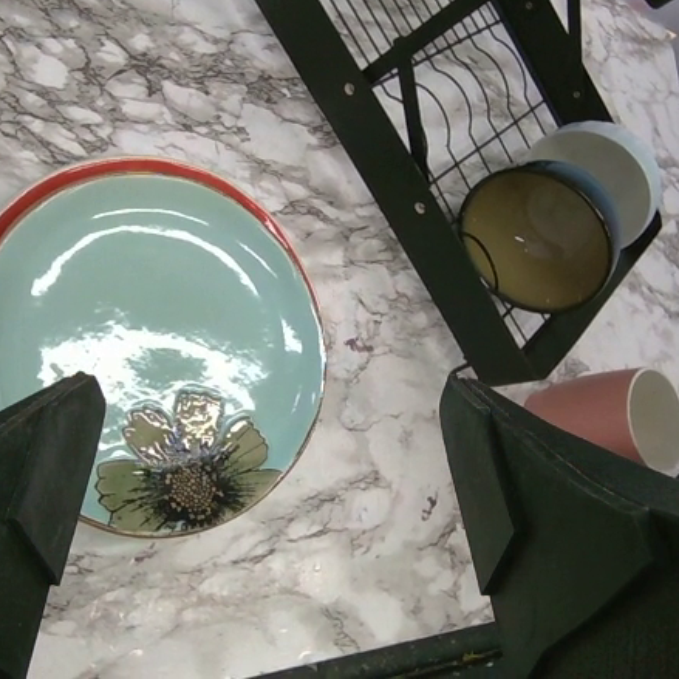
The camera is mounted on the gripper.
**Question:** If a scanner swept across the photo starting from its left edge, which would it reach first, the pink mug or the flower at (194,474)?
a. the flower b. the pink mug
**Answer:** a

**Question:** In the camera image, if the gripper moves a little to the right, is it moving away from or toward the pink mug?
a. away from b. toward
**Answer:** b

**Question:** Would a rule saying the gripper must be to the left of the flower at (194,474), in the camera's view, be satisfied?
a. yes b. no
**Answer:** b

